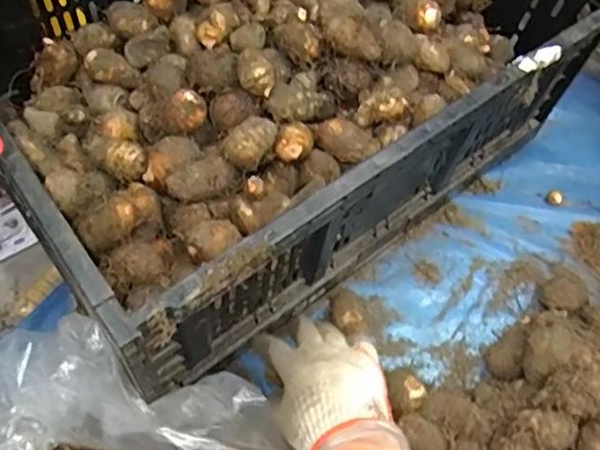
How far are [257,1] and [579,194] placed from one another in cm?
45.3

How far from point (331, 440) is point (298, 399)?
50 millimetres

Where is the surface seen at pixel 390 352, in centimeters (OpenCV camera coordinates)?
(9.3, 13.1, 60.5)

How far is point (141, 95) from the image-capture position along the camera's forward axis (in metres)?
0.587

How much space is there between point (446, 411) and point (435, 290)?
5.76 inches

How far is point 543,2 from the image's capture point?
2.166 ft

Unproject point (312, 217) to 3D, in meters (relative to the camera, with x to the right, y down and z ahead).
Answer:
(0.010, -0.006, 0.436)

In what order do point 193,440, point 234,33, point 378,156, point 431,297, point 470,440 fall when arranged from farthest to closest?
point 431,297 > point 234,33 > point 470,440 > point 378,156 > point 193,440

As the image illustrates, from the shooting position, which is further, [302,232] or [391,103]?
[391,103]

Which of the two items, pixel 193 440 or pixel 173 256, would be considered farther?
pixel 173 256

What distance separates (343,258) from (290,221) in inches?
7.61

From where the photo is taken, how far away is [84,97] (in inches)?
24.44

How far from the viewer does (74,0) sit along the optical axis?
0.604 metres

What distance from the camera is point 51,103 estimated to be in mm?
620

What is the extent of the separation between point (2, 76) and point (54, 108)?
0.219 ft

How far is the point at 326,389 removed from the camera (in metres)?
0.459

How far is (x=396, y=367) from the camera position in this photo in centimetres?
59.6

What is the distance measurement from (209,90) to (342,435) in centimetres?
33.3

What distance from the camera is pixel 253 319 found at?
0.570m

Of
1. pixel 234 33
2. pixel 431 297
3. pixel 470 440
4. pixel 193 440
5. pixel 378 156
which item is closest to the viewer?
pixel 193 440

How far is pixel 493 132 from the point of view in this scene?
2.230 feet

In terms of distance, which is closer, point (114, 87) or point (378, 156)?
point (378, 156)

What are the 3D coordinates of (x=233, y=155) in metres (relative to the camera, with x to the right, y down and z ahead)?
(-0.060, -0.063, 0.519)
